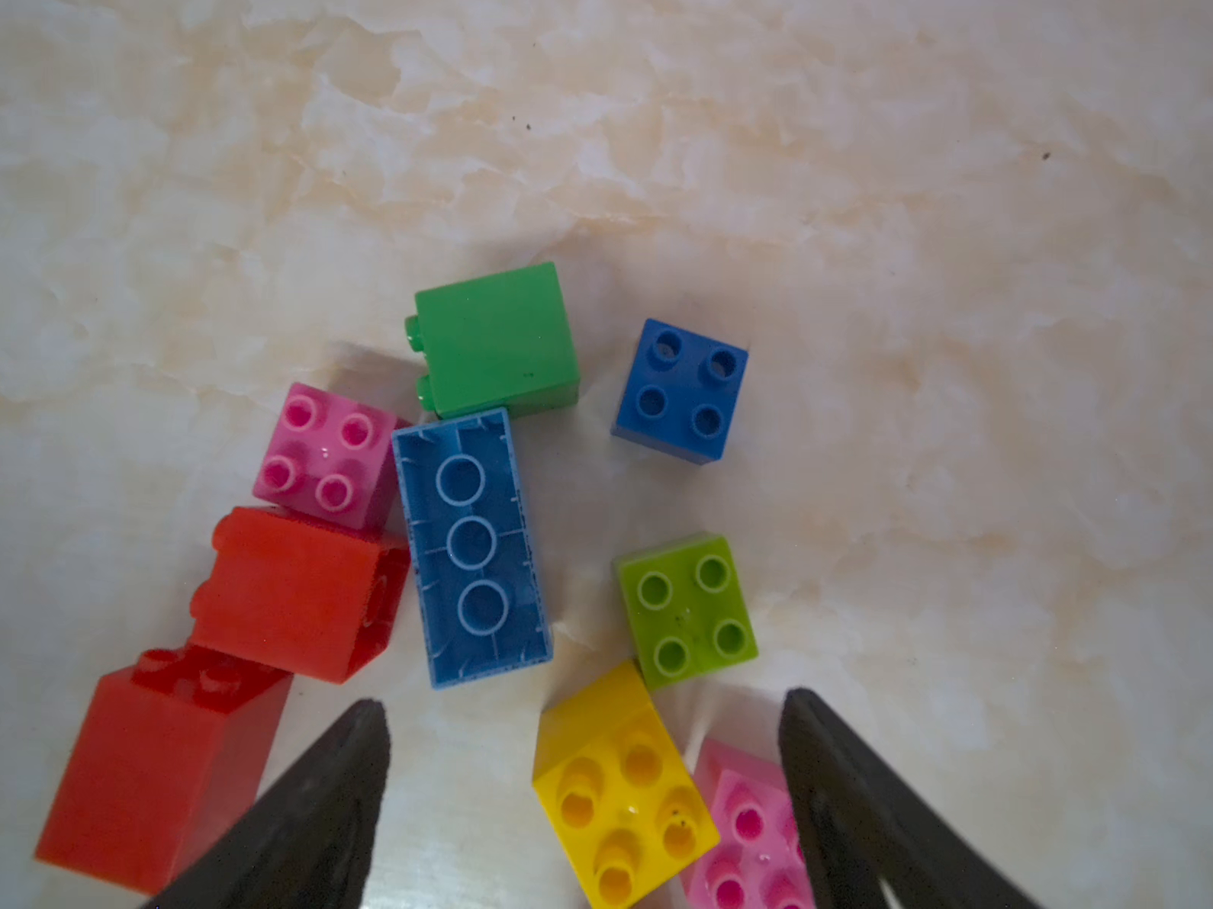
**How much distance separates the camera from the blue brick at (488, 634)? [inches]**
~5.3 in

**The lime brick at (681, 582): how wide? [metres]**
~0.032 m

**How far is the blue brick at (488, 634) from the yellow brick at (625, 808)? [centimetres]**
~5.0 cm

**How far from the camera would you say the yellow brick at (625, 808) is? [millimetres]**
~117 mm

